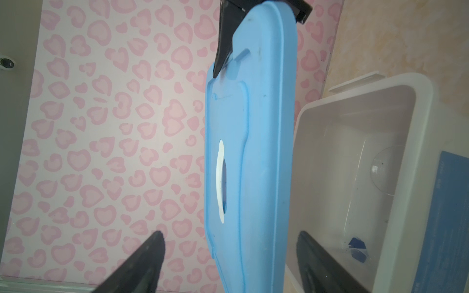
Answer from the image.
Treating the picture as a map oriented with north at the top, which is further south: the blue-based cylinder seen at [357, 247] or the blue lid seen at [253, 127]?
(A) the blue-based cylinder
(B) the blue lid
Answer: (A) the blue-based cylinder
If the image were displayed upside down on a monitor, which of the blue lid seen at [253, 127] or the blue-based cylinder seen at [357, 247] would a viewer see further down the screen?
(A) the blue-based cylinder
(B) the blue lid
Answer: (B) the blue lid
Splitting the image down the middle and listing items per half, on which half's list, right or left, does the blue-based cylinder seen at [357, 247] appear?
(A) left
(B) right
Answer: (B) right
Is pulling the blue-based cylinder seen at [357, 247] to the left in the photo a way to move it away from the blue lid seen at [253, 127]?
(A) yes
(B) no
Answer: (B) no
